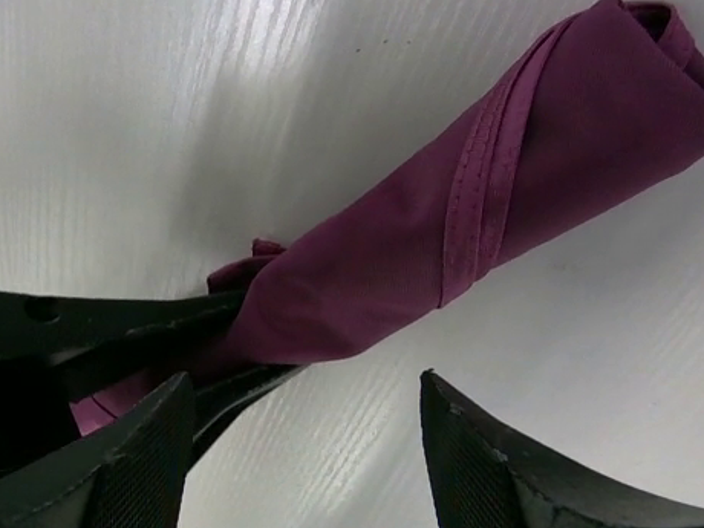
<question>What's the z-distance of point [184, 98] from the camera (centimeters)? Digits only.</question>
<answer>18.7</answer>
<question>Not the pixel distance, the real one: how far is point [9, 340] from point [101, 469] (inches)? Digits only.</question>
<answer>2.6</answer>
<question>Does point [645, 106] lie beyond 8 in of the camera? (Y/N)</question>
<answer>N</answer>
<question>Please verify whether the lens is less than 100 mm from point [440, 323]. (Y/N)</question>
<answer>N</answer>
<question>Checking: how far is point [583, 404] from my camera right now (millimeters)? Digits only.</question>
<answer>205</answer>
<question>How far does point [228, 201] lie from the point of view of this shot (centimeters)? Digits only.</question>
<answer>20.2</answer>
